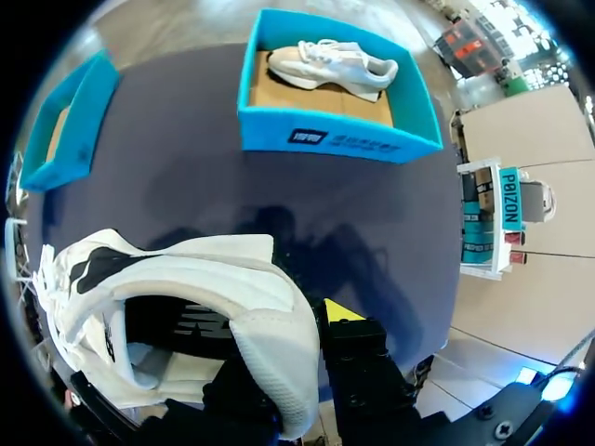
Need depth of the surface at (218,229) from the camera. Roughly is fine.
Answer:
13in
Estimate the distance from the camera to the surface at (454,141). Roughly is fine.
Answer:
67in
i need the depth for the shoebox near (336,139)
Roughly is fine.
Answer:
12in
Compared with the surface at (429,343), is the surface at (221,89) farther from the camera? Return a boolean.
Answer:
False
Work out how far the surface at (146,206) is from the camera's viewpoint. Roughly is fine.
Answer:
11in
